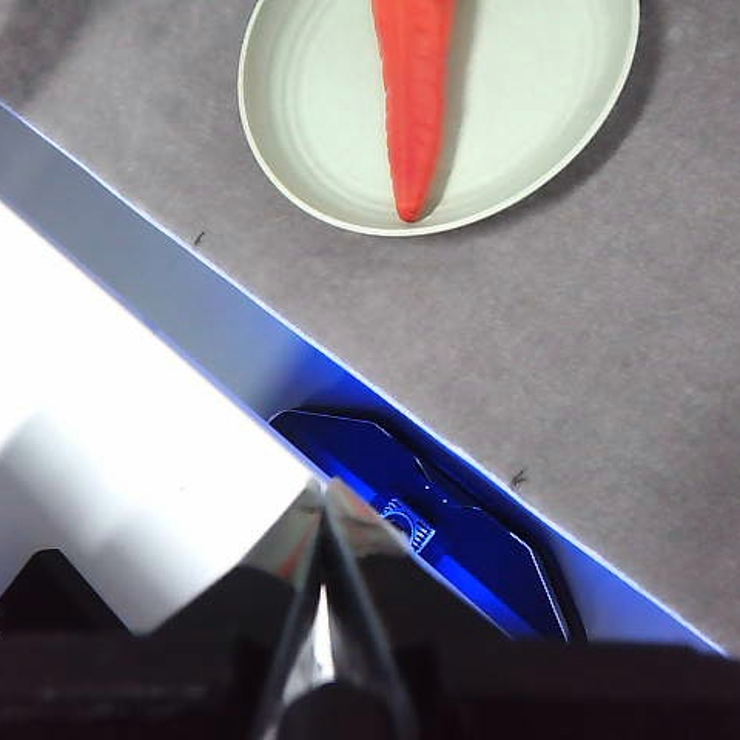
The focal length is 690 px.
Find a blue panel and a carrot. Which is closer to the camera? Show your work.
Blue panel: pixel (437, 517), depth: about 94.4 cm
Carrot: pixel (413, 108), depth: about 34.0 cm
Compare the depths: 34.0 < 94.4
Answer: carrot
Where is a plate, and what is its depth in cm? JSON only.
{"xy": [529, 139], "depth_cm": 34.0}
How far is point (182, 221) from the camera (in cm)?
40.5
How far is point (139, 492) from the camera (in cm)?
38.3
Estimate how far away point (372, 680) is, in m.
0.084
